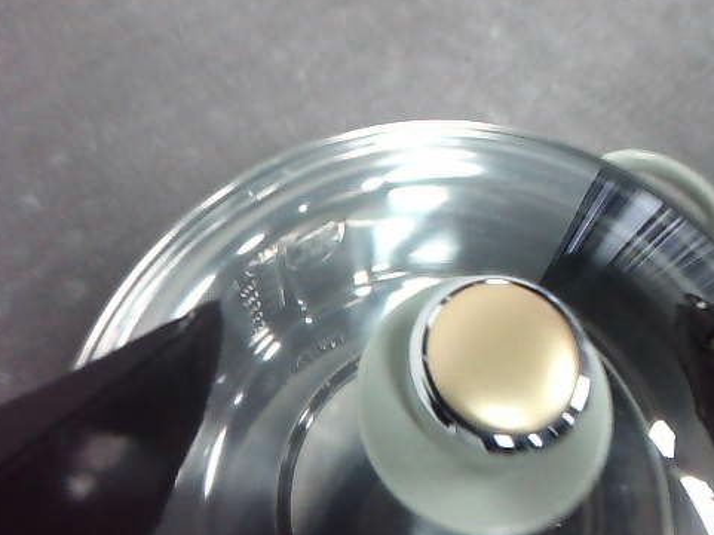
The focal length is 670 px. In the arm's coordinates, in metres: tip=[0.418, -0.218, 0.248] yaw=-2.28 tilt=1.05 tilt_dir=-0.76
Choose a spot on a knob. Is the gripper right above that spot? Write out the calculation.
Knob: at (503, 361)
Spot straight below the gripper: (437, 401)
Offset right in the picture: about 0.016 m
Offset up in the picture: about 0.010 m
Picture right, in the arm's axes = (cos(yaw), sin(yaw)) = (cos(-2.28), sin(-2.28)) = (-0.651, -0.759)
Picture up, in the arm's axes = (-sin(yaw), cos(yaw)) = (0.759, -0.651)
Move = offset right * picture right + offset up * picture up = 0.016 * (-0.651, -0.759) + 0.010 * (0.759, -0.651) = (-0.003, -0.019) m
Target = tip + move = (0.418, -0.218) + (-0.003, -0.019) = (0.415, -0.237) m
Distance to move = sqrt((-0.003)^2 + (-0.019)^2) = 0.019 m
Lined up (within 0.02 m)? 0.019 < 0.02, so yes
